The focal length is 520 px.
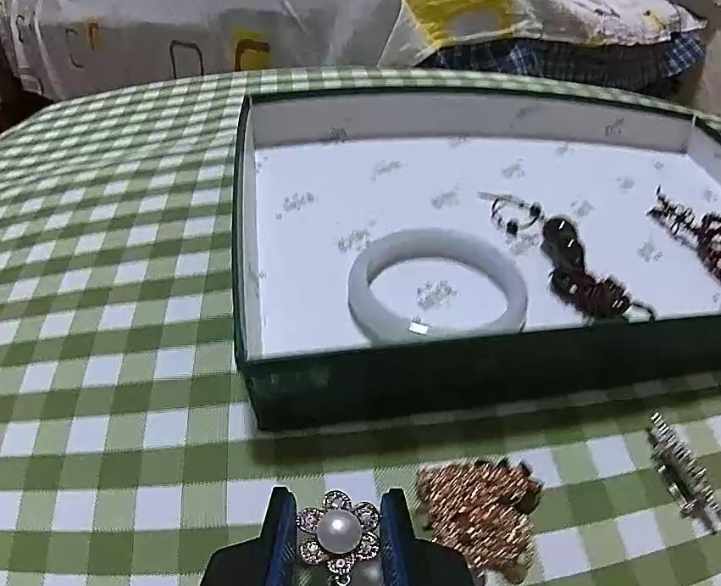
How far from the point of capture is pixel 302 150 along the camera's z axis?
0.980 ft

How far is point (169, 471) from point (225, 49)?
685 millimetres

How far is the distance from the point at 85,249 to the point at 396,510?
0.202 metres

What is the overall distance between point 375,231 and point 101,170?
0.628ft

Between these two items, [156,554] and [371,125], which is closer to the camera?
[156,554]

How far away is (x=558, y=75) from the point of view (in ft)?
2.573

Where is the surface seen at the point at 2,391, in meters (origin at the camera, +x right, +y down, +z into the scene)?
(-0.138, 0.033, 0.165)

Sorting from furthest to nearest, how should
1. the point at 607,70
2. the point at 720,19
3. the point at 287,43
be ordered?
the point at 720,19 → the point at 607,70 → the point at 287,43

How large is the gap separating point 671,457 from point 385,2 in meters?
0.497

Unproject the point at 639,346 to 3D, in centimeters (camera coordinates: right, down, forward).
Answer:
(9.2, 1.5, 15.5)

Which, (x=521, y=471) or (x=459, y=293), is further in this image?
(x=459, y=293)

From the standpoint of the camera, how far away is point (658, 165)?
0.320 meters

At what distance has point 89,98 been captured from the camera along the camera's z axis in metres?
0.462

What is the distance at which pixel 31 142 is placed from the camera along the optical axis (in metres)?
0.391

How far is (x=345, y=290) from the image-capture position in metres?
0.205

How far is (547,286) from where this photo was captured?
0.212 meters

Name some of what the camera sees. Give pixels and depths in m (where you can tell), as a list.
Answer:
- dark beaded pendant [581,274]: 0.205 m
- pearl flower brooch [340,534]: 0.115 m
- white bangle [437,282]
- green tray [551,359]: 0.152 m
- silver bar brooch [687,475]: 0.137 m

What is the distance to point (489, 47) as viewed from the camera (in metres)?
0.607
